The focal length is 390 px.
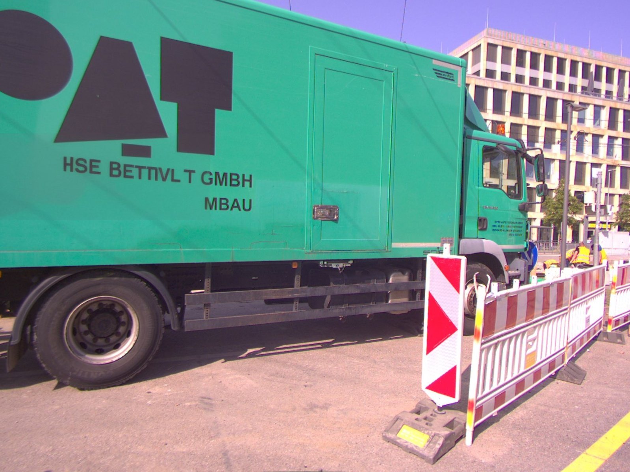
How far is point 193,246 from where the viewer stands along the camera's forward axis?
3658 millimetres

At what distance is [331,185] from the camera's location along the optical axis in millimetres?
4307

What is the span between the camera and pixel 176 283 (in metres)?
4.29

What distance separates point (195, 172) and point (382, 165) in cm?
218

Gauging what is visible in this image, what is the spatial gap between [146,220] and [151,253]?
28 cm

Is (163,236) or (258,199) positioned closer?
(163,236)

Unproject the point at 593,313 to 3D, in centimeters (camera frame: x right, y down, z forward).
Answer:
(392, 105, 554)

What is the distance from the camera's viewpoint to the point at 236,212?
3816 mm

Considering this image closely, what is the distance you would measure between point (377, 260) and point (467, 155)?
6.96ft

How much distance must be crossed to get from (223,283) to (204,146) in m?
1.55

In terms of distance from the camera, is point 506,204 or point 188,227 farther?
point 506,204

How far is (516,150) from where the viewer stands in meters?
6.13

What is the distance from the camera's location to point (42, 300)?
326 cm

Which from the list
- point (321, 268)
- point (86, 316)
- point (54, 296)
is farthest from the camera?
point (321, 268)

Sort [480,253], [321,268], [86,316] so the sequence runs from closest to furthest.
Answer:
[86,316]
[321,268]
[480,253]

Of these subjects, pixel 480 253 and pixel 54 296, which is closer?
pixel 54 296

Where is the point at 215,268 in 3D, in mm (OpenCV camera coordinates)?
(-976, 305, 3788)

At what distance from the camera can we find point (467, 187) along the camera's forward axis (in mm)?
5466

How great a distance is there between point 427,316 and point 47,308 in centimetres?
309

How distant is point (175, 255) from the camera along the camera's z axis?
141 inches

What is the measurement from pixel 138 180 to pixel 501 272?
4974mm

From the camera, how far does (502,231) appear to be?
587 centimetres

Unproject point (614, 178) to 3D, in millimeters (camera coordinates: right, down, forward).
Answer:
(41088, -7528, 54316)
